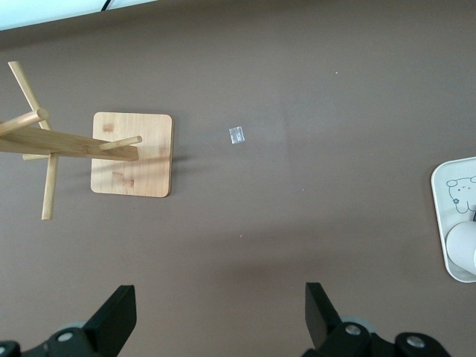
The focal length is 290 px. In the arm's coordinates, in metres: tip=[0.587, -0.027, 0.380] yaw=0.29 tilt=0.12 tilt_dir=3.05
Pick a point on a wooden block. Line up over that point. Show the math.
Wooden block: at (144, 176)
Going straight down, the gripper lands at: (257, 204)
Gap right in the picture ≈ -0.220 m
Gap up in the picture ≈ 0.058 m
Picture right, in the arm's axes = (cos(yaw), sin(yaw)) = (cos(0.29), sin(0.29)) = (0.958, 0.286)
Picture up, in the arm's axes = (-sin(yaw), cos(yaw)) = (-0.286, 0.958)
Move = gap right × picture right + gap up × picture up = -0.220 × (0.958, 0.286) + 0.058 × (-0.286, 0.958) = (-0.227, -0.007) m
Goal = tip + move = (0.587, -0.027) + (-0.227, -0.007) = (0.360, -0.034) m
Length of the move = √((-0.227)² + (-0.007)²) = 0.227 m
Lined up before the move (within 0.02 m)? 0.227 ≥ 0.02, so no
